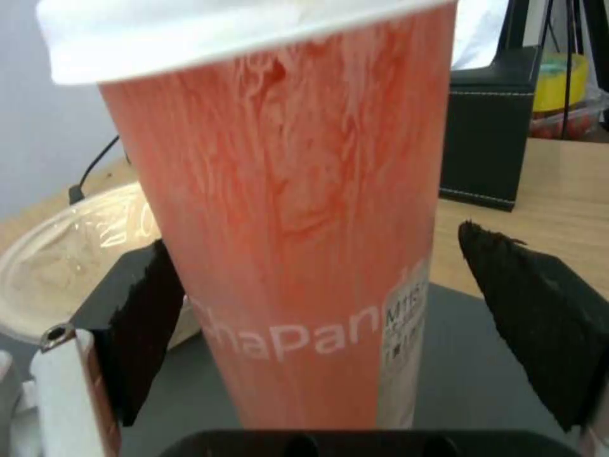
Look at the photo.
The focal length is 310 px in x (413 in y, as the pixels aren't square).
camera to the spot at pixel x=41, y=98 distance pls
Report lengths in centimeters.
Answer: 80.8 centimeters.
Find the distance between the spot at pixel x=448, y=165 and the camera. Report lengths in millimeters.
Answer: 311 millimeters.
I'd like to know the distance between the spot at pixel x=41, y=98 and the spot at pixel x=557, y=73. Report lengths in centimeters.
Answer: 117.2 centimeters.
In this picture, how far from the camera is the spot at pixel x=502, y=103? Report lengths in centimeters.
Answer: 26.5 centimeters.
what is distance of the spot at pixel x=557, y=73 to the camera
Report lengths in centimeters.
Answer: 52.7 centimeters.
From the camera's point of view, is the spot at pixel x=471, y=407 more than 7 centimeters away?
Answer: Yes.
